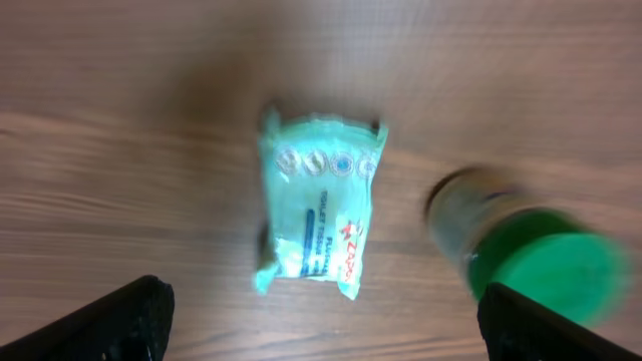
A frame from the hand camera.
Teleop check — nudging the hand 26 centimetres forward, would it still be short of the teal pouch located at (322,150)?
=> No.
